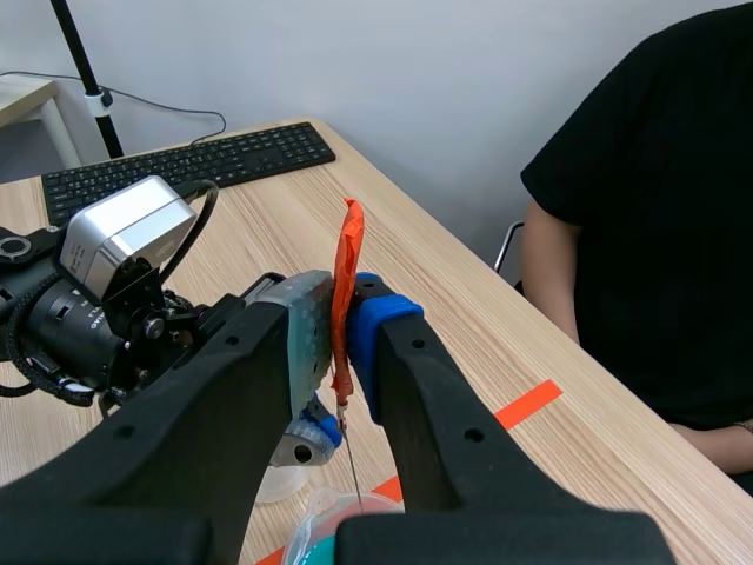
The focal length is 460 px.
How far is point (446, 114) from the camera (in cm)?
83.5
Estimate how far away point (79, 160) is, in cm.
100.4
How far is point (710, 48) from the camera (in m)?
0.499
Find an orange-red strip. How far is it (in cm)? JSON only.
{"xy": [547, 391], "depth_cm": 47.6}
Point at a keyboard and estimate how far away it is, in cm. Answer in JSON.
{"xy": [244, 158], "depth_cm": 72.7}
